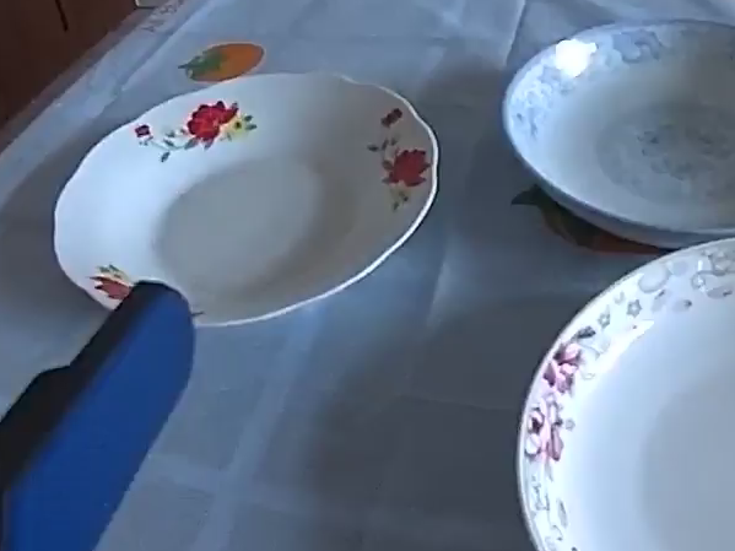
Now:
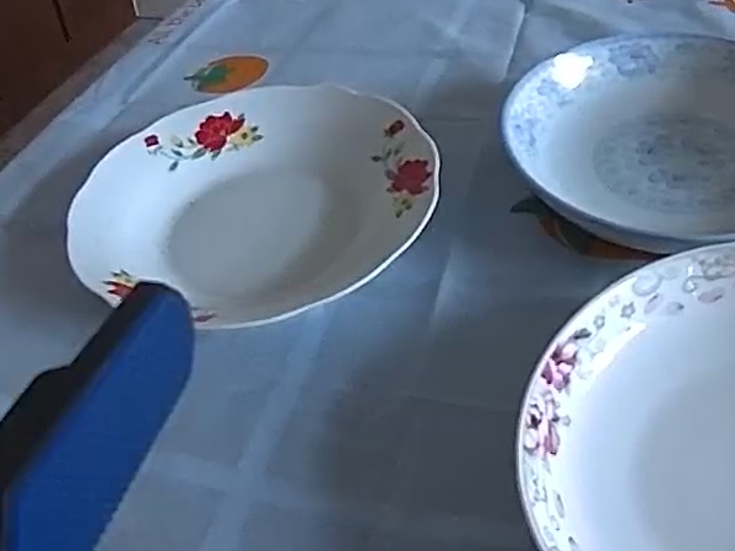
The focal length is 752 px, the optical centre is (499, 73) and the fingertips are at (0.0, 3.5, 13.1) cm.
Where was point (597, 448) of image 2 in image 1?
[601, 452]
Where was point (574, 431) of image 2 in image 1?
[578, 435]
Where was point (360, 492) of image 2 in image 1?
[351, 495]
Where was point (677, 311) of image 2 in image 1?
[685, 308]
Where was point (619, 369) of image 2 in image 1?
[624, 370]
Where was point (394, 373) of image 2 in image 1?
[388, 371]
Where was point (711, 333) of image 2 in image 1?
[719, 331]
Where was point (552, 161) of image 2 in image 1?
[554, 151]
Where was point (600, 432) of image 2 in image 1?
[605, 436]
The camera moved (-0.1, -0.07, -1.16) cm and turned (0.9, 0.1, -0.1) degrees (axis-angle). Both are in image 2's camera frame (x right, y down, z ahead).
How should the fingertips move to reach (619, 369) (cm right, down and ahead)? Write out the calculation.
In image 1: (624, 370)
Lens distortion: too large to triangulate
Estimated depth ≈ 25.1 cm
Right of the camera ≈ 4.3 cm
Down from the camera ≈ 10.6 cm
Offset = (right, down, depth) - fingertips = (4.3, 10.6, 25.1) - (0.0, 3.5, 13.1) = (4.3, 7.1, 12.0) cm
Is that point where the fingertips would close? no
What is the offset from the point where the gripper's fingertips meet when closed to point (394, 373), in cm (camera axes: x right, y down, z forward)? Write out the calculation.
In image 1: (388, 371)
Lens distortion: too large to triangulate
Estimated depth ≈ 26.8 cm
Right of the camera ≈ -4.0 cm
Down from the camera ≈ 11.4 cm
Offset = (right, down, depth) - fingertips = (-4.0, 11.4, 26.8) - (0.0, 3.5, 13.1) = (-4.0, 7.9, 13.7) cm
Is that point where the fingertips would close? no
